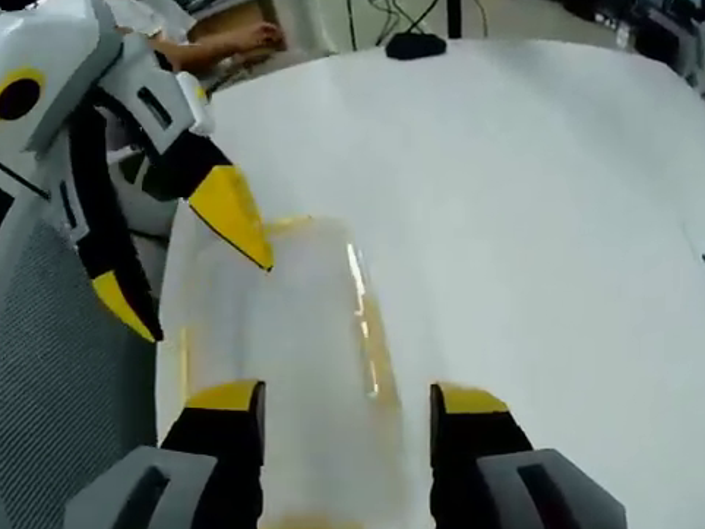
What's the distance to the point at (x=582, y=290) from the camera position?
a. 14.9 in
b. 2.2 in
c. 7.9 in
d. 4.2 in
c
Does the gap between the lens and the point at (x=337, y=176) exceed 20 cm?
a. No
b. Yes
b
